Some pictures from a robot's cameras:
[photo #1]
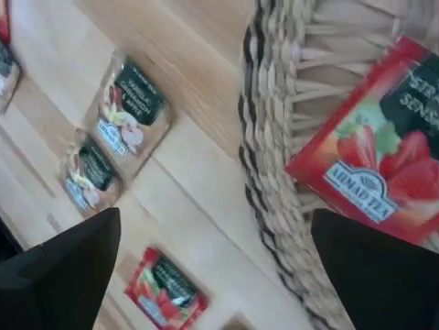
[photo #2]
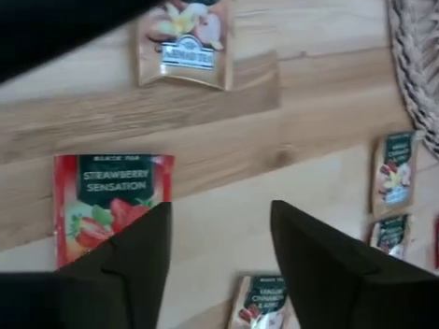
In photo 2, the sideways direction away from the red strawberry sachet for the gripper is right.
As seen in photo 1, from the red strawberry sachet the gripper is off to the left.
